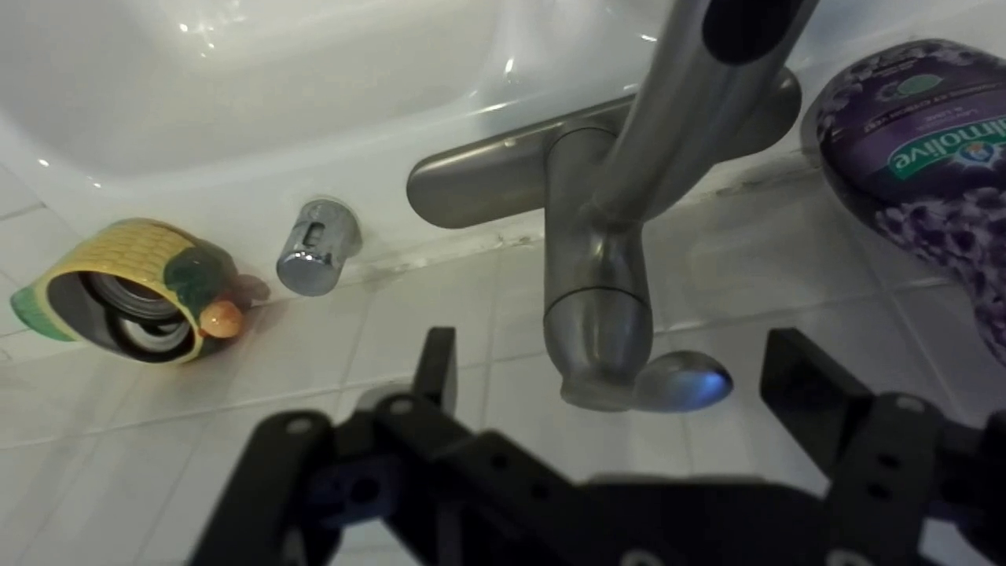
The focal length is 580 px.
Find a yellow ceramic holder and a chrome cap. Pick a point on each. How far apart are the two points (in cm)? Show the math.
Yellow ceramic holder: pixel (126, 276), depth ~ 40.3 cm
Chrome cap: pixel (317, 251), depth ~ 38.2 cm
Gap across the image ~ 14.0 cm
Depth gap = 40.3 - 38.2 = 2.1 cm
Total distance = sqrt(gap across the image**2 + depth gap**2) = sqrt(14.0**2 + 2.1**2) = 14.2 cm
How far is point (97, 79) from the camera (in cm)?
46.0
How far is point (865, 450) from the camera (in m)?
0.094
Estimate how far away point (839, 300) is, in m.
0.306
